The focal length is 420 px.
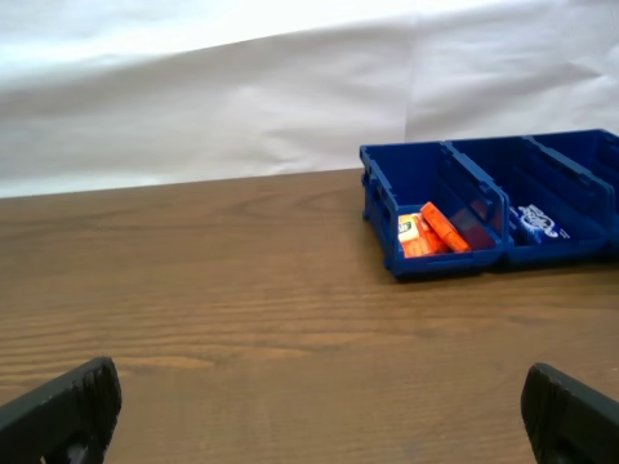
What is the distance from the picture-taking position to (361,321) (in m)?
0.352

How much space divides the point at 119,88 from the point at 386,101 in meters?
0.355

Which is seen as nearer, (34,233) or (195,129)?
(34,233)

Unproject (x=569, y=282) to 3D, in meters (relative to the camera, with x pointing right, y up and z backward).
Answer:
(0.239, -0.047, -0.381)

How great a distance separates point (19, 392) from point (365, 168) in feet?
1.177

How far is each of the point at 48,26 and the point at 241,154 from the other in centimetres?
27.4

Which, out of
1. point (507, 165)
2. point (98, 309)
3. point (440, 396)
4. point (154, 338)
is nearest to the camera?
point (440, 396)

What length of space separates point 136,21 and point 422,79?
0.372 metres

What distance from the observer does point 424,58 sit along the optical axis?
0.555 meters

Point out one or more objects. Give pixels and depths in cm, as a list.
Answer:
- white backdrop [168,90]: 54.7 cm

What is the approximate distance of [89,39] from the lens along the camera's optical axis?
508mm

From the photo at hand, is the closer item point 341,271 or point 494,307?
point 494,307

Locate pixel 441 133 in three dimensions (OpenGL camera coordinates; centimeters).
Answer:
(19.5, 14.5, -61.4)

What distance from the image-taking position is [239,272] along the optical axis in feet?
1.381

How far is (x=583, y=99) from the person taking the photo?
61.3 cm

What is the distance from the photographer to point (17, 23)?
49.3cm

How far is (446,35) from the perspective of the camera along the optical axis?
54.2 cm

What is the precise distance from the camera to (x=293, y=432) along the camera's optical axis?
0.268 m
